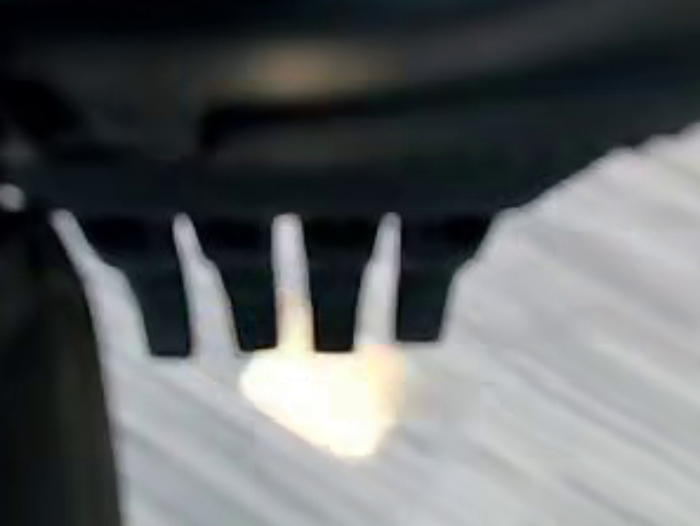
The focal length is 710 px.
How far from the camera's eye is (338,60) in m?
0.058

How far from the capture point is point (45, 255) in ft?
0.302

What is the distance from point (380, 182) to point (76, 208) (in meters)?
0.034

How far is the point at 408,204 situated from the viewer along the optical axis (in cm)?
8.0

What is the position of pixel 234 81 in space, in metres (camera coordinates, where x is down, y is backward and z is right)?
(-0.014, -0.058, -0.009)

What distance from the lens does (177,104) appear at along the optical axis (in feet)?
0.201

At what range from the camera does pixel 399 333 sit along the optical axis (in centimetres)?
14.7

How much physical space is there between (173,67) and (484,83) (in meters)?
0.025

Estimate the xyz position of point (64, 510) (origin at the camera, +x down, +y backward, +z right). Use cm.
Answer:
(4.0, -11.0, -4.6)

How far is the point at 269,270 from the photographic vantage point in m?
0.111

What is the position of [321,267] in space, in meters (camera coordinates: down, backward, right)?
(0.001, -0.109, -0.004)

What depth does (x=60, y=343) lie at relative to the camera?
99 mm

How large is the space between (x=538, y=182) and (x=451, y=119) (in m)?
0.016

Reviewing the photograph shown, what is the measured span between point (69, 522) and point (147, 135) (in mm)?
76

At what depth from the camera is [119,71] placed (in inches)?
2.23

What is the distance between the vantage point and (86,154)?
0.229ft
